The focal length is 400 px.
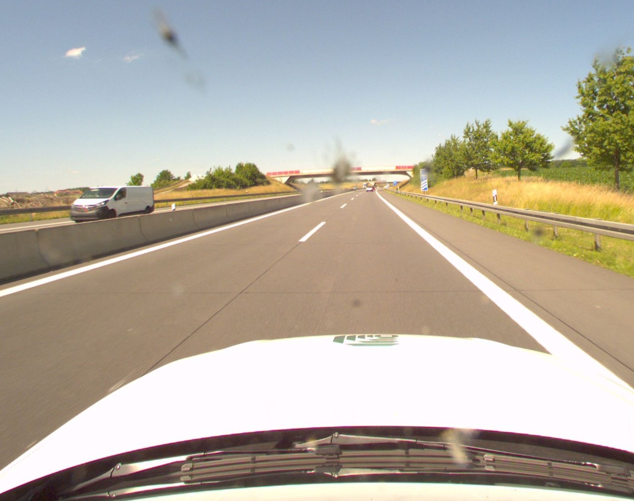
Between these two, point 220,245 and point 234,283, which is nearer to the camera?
point 234,283

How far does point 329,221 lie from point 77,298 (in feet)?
39.6

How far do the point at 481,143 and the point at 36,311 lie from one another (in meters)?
46.3

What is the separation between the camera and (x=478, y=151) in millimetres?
45748

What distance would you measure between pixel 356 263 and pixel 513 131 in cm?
3075

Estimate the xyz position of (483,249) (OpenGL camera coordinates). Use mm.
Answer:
(3859, 7, -8942)

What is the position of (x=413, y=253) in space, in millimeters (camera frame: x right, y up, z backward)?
(2162, -69, -8726)

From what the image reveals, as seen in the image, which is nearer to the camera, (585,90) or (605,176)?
(585,90)

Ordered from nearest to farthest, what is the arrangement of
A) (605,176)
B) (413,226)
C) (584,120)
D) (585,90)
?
(413,226)
(585,90)
(584,120)
(605,176)

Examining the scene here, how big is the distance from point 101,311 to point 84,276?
8.43 feet

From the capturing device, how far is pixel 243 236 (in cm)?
1293

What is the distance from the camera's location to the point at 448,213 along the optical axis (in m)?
20.5

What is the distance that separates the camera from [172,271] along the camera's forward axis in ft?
25.8

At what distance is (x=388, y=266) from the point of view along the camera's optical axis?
297 inches

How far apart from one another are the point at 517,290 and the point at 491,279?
73 centimetres

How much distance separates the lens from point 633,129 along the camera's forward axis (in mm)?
16577

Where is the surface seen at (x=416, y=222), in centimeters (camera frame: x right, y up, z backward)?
(405, 111, -1579)

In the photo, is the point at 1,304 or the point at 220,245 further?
the point at 220,245

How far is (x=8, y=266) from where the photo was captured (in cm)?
787

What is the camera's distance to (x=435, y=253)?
867cm

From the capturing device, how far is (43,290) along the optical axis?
6873 mm

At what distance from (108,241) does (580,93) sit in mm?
23501

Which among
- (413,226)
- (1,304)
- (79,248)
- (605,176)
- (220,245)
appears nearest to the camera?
(1,304)
